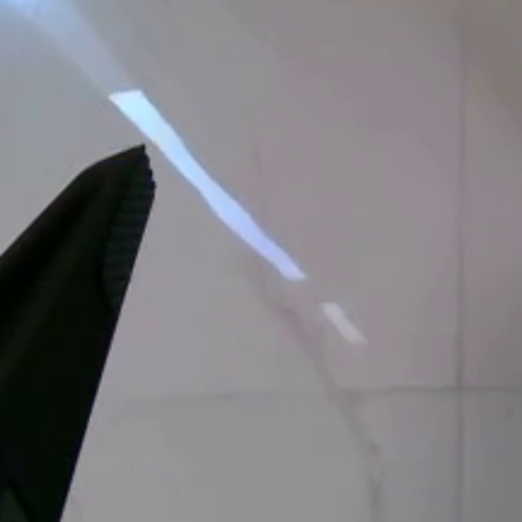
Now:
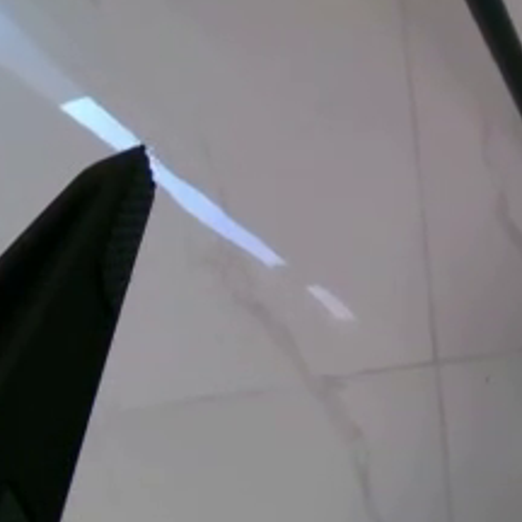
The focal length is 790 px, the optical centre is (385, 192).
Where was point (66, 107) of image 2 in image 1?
[115, 98]
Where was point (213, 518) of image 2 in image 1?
[222, 514]
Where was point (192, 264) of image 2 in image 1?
[229, 264]
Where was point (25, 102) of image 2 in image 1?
[85, 89]
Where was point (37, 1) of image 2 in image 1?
out of view
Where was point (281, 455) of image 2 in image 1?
[296, 461]
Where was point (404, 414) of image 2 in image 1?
[422, 436]
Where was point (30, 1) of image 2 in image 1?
out of view
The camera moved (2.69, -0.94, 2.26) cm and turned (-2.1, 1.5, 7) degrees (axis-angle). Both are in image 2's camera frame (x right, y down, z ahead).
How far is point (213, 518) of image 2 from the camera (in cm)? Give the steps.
In image 1: (222, 514)
Lens distortion: small
Corrected for the turn = (222, 514) rotated by (2.1, -1.5, -7) degrees = (241, 501)
Shift in x = 241 - 213 = 28 px
Pixels from centre = 241 - 385 = -144 px
Depth = (focal length × move right - pixels from centre × move ahead) / shift = (790 × 2.69 - (-144) × 2.26) / 28 = (2125.1 - (-325.44)) / 28 = 2450.54 / 28 = 87.5 cm
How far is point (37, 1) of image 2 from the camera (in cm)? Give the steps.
In image 1: out of view, so can't triangulate
Depth ≈ 133.4 cm
